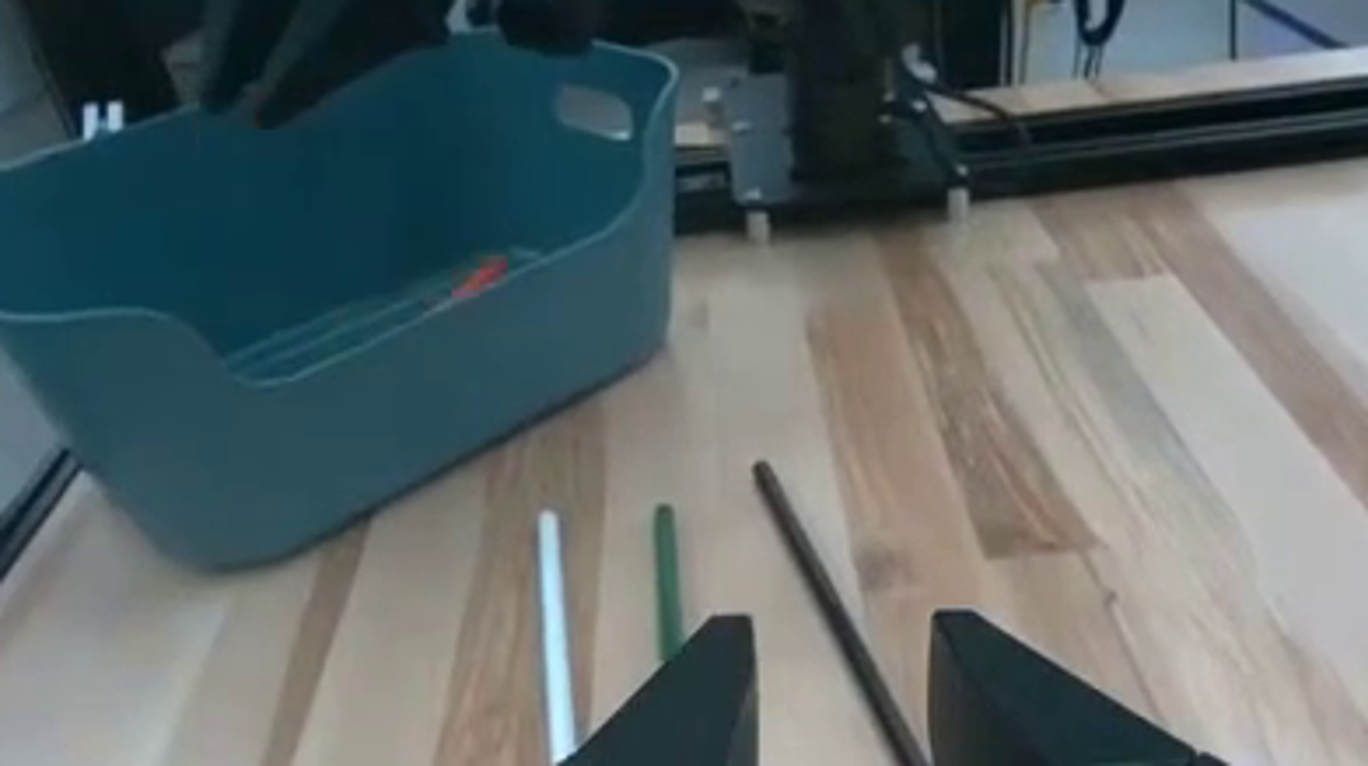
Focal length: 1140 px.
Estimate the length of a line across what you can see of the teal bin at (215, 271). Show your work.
Real span ≈ 24.1 cm
Edge pixels: (33, 392), (671, 205)
Span in the image = √((671 − 33)² + (392 − 205)²) = 665 px
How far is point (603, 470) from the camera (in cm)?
45.0
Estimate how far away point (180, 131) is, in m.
0.49
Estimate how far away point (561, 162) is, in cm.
55.0
